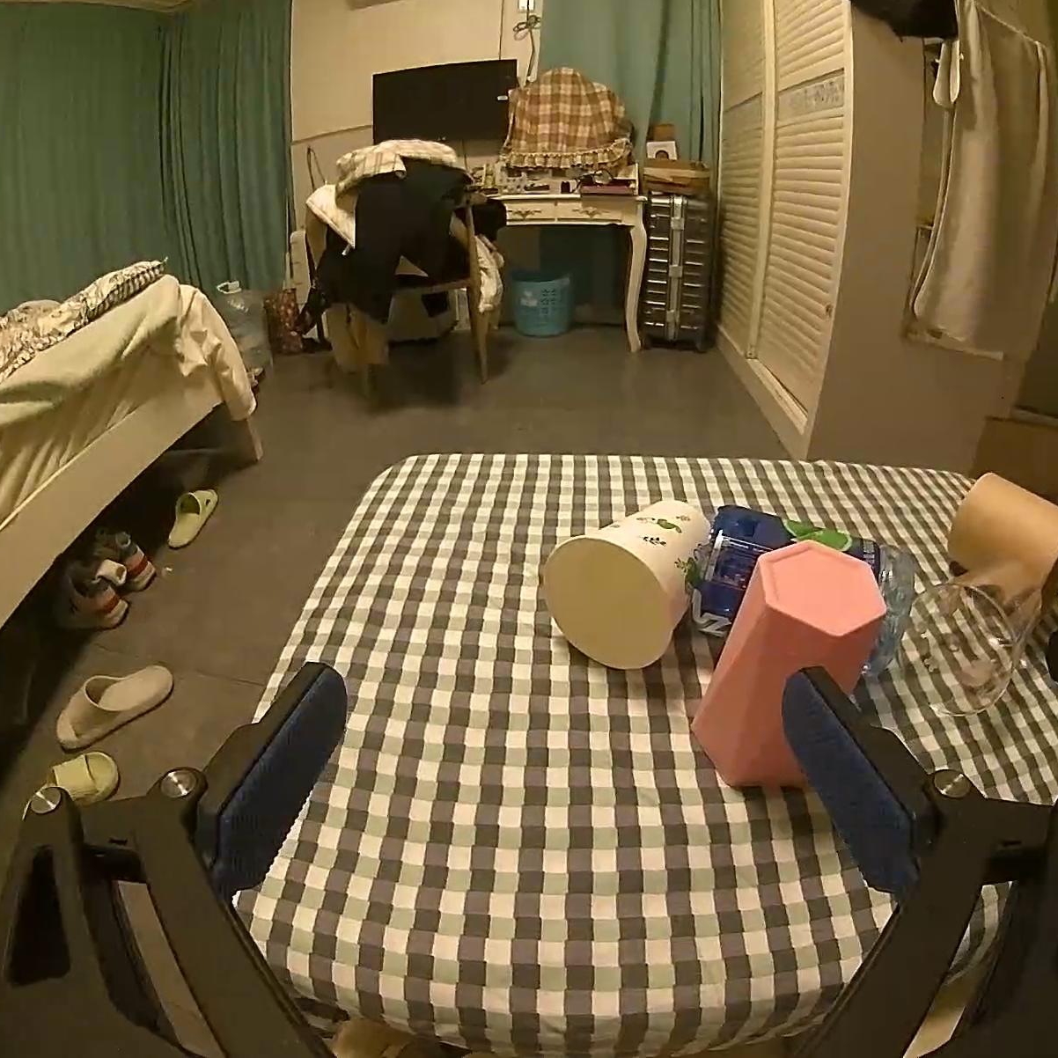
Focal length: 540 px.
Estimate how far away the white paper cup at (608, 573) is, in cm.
25.5
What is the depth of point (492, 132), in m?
2.130
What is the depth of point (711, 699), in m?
0.211
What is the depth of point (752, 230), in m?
1.793
